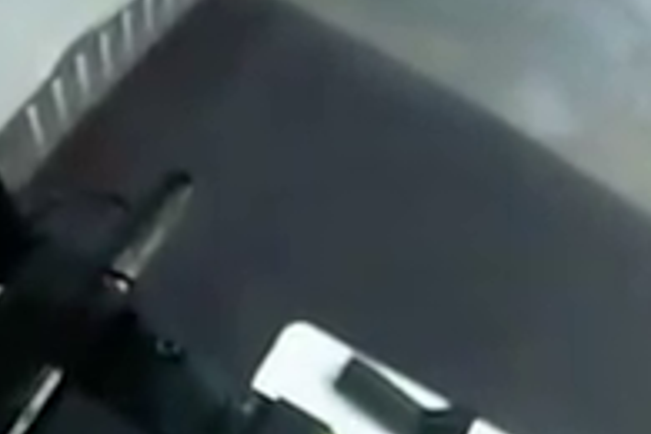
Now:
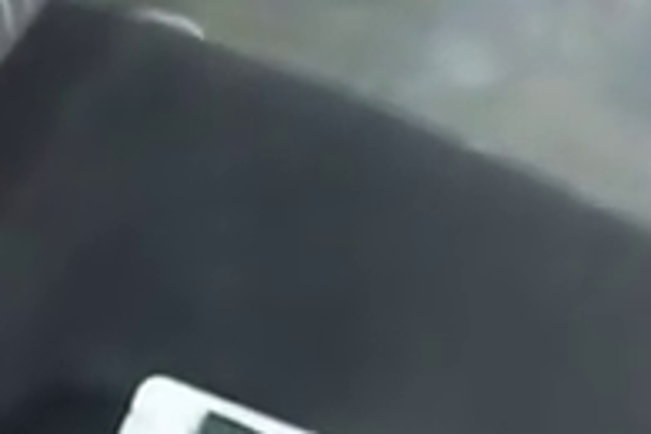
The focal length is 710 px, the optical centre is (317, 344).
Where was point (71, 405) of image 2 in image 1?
[223, 335]
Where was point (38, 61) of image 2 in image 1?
[204, 33]
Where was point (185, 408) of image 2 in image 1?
[323, 353]
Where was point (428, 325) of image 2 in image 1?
[538, 317]
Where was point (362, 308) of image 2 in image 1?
[483, 294]
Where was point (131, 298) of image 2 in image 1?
[282, 253]
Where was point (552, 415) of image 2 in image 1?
[633, 412]
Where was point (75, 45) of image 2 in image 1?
[240, 23]
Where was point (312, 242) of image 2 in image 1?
[446, 230]
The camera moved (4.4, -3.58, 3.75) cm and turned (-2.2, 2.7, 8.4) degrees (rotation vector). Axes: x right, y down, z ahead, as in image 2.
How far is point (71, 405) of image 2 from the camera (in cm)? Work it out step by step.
In image 1: (223, 335)
Lens distortion: too large to triangulate
Depth by eye ≈ 30.6 cm
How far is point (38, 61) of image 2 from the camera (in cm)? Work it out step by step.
In image 1: (204, 33)
Lens distortion: too large to triangulate
Depth by eye ≈ 36.0 cm
